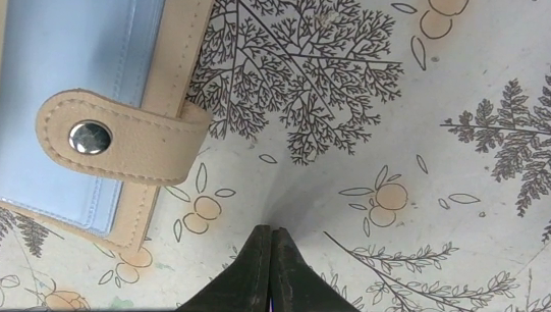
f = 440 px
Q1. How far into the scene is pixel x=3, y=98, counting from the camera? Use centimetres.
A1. 13

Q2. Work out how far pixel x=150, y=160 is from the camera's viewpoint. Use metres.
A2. 0.12

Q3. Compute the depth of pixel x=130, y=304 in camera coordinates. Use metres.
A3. 0.17

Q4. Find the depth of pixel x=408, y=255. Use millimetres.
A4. 148

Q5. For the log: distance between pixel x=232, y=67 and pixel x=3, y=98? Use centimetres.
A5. 7

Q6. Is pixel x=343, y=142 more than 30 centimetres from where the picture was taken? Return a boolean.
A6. False

